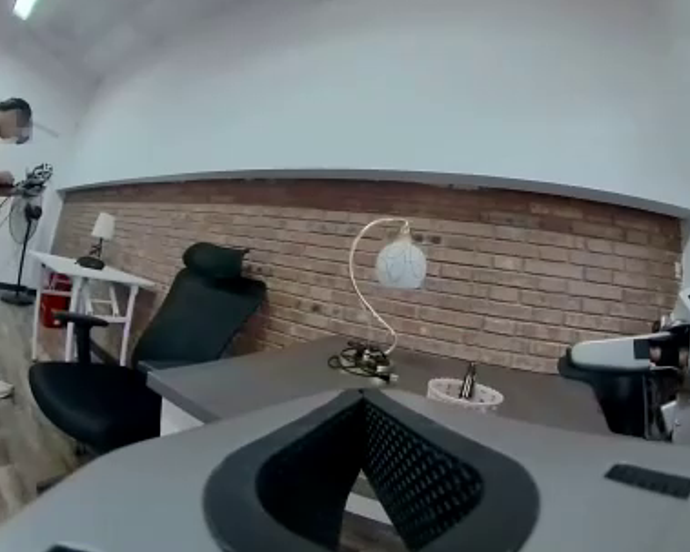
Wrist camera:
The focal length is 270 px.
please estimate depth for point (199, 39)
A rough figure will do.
68 in
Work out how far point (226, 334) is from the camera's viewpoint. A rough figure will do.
43 in
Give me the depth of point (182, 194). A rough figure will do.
64 in
